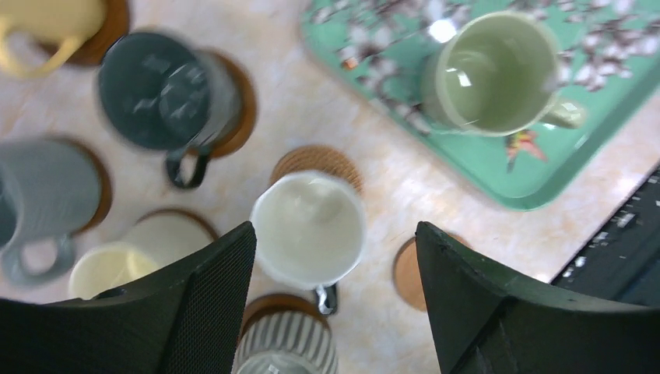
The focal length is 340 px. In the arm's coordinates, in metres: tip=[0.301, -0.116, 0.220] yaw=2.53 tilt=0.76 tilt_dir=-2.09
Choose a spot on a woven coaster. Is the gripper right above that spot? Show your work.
Woven coaster: pixel (314, 162)
Going straight down, the gripper lands at: (345, 201)
Error right in the image ≈ -0.038 m
Error up in the image ≈ 0.022 m
Image right, in the arm's axes = (cos(yaw), sin(yaw)) = (cos(2.53), sin(2.53)) = (-0.819, 0.574)
Image up, in the arm's axes = (-sin(yaw), cos(yaw)) = (-0.574, -0.819)
Move = error right * image right + error up * image up = -0.038 * (-0.819, 0.574) + 0.022 * (-0.574, -0.819) = (0.018, -0.040) m
New position = tip + move = (0.301, -0.116) + (0.018, -0.040) = (0.319, -0.156) m
Distance to move = sqrt(0.018^2 + (-0.040)^2) = 0.044 m
Lined up (within 0.02 m)? 0.044 >= 0.02, so no
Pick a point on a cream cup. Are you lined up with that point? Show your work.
Cream cup: pixel (110, 269)
Going straight down, the gripper lands at: (345, 201)
Error right in the image ≈ -0.218 m
Error up in the image ≈ -0.074 m
Image right, in the arm's axes = (cos(yaw), sin(yaw)) = (cos(2.53), sin(2.53)) = (-0.819, 0.574)
Image up, in the arm's axes = (-sin(yaw), cos(yaw)) = (-0.574, -0.819)
Move = error right * image right + error up * image up = -0.218 * (-0.819, 0.574) + (-0.074) * (-0.574, -0.819) = (0.221, -0.065) m
New position = tip + move = (0.301, -0.116) + (0.221, -0.065) = (0.522, -0.181) m
Distance to move = sqrt(0.221^2 + (-0.065)^2) = 0.230 m
Lined up (within 0.02 m)? 0.230 >= 0.02, so no
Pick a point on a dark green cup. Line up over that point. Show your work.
Dark green cup: pixel (159, 89)
Going straight down, the gripper lands at: (345, 201)
Error right in the image ≈ -0.180 m
Error up in the image ≈ 0.091 m
Image right, in the arm's axes = (cos(yaw), sin(yaw)) = (cos(2.53), sin(2.53)) = (-0.819, 0.574)
Image up, in the arm's axes = (-sin(yaw), cos(yaw)) = (-0.574, -0.819)
Move = error right * image right + error up * image up = -0.180 * (-0.819, 0.574) + 0.091 * (-0.574, -0.819) = (0.095, -0.178) m
New position = tip + move = (0.301, -0.116) + (0.095, -0.178) = (0.396, -0.294) m
Distance to move = sqrt(0.095^2 + (-0.178)^2) = 0.202 m
Lined up before moving (within 0.02 m)? 0.202 >= 0.02, so no
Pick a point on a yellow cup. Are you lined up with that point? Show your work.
Yellow cup: pixel (47, 23)
Going straight down, the gripper lands at: (345, 201)
Error right in the image ≈ -0.259 m
Error up in the image ≈ 0.142 m
Image right, in the arm's axes = (cos(yaw), sin(yaw)) = (cos(2.53), sin(2.53)) = (-0.819, 0.574)
Image up, in the arm's axes = (-sin(yaw), cos(yaw)) = (-0.574, -0.819)
Move = error right * image right + error up * image up = -0.259 * (-0.819, 0.574) + 0.142 * (-0.574, -0.819) = (0.131, -0.265) m
New position = tip + move = (0.301, -0.116) + (0.131, -0.265) = (0.432, -0.381) m
Distance to move = sqrt(0.131^2 + (-0.265)^2) = 0.296 m
Lined up (within 0.02 m)? 0.296 >= 0.02, so no
